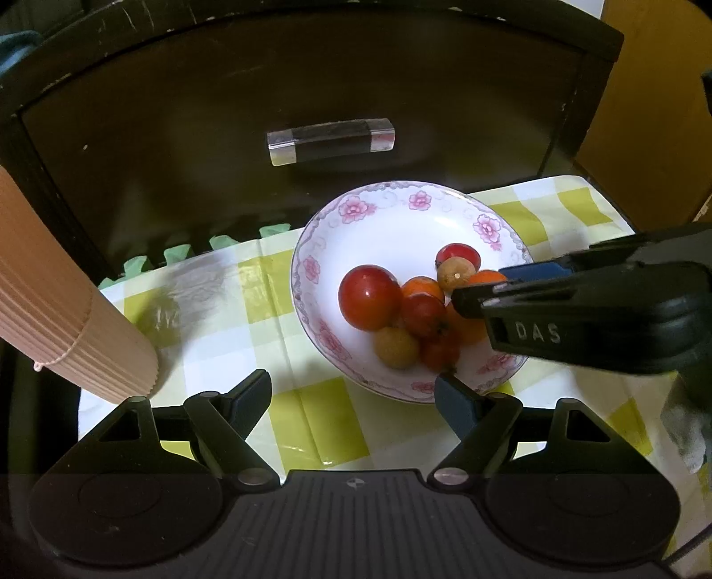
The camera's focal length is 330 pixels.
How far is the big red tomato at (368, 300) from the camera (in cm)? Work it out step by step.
Actual size ≈ 4.3 cm
Opposite edges: (364, 330), (375, 265)
Size in pixels = sqrt((375 - 364)^2 + (330 - 265)^2) = 66 px
Distance from the camera = focal length * actual size / size in pixels = 330 * 4.3 / 66 = 21.5 cm
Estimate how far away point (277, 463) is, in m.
0.192
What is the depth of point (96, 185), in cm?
19.3
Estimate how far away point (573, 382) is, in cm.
22.0
